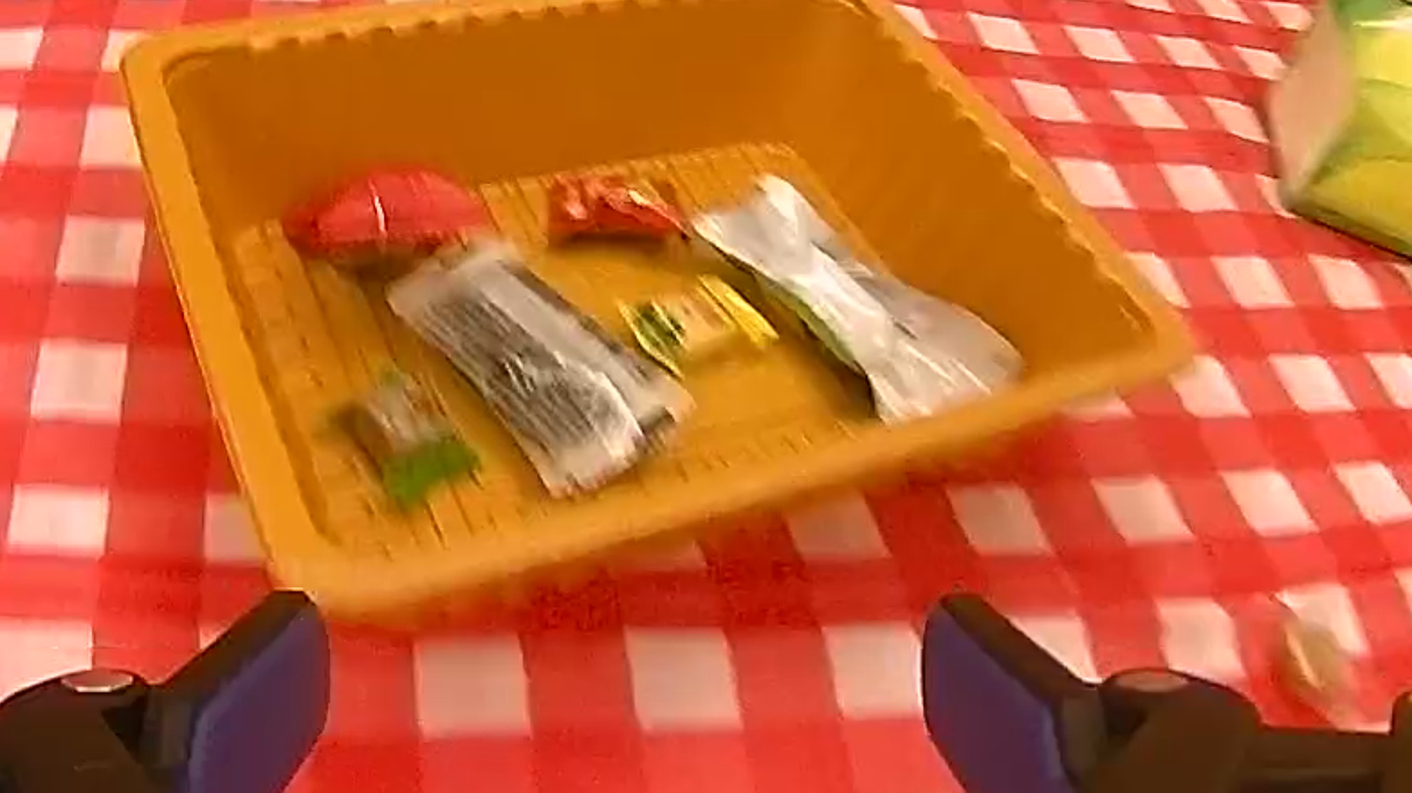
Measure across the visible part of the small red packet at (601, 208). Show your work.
True size ≈ 4.3 cm
Edge pixels: (547, 209), (675, 207)
Size in pixels = √((675 - 547)² + (209 - 207)²) = 128 px
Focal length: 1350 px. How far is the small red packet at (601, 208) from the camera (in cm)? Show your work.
Depth = focal length × true size / size in pixels = 1350 × 4.3 / 128 = 45.4 cm
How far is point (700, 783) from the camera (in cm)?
32.0
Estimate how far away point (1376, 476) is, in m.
0.443
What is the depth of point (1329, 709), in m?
0.360
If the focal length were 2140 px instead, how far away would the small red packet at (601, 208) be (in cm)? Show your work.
Depth = focal length × true size / size in pixels = 2140 × 4.3 / 128 = 71.9 cm
